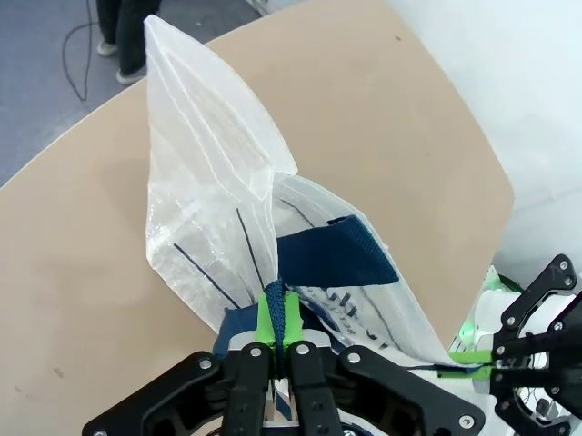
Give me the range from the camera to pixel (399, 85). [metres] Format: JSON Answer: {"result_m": 0.534}
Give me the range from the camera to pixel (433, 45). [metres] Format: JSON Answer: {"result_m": 1.071}
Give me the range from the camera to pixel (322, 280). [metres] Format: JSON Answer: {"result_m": 0.168}
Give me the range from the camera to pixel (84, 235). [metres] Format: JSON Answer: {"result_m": 0.295}
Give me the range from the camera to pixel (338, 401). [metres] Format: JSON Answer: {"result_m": 0.100}
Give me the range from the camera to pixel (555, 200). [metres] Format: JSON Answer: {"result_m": 1.053}
